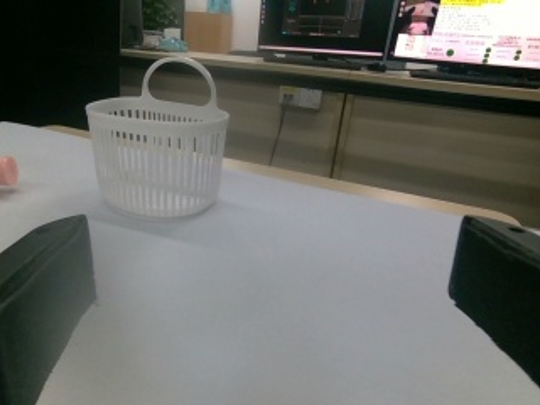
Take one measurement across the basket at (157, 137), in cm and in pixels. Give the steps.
Physical span ≈ 12.7 cm
Edge pixels: (93, 150), (224, 129)
Span in pixels = √((224 − 93)² + (150 − 129)²) = 133 px
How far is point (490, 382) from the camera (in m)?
0.20
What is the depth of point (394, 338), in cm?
22.5
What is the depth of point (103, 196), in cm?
37.4
